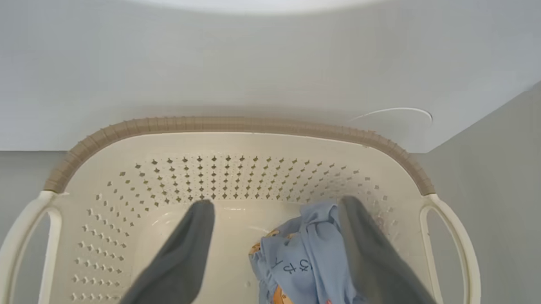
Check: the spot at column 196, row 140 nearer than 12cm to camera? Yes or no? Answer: no
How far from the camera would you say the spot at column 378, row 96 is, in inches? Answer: 10.6in
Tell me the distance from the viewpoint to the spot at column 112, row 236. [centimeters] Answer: 27.2cm
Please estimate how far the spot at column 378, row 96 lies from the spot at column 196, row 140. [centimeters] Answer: 15.7cm
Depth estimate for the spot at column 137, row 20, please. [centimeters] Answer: 17.4cm
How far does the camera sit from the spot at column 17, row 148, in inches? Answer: 11.9in
